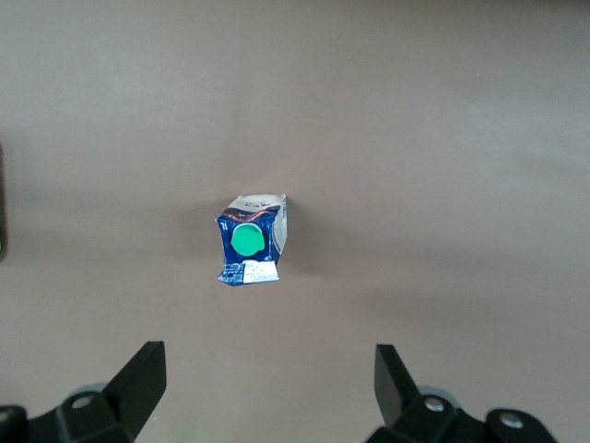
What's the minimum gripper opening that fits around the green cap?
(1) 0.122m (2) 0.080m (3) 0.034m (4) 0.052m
(3)
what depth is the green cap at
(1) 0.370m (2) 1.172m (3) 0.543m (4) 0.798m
(1)
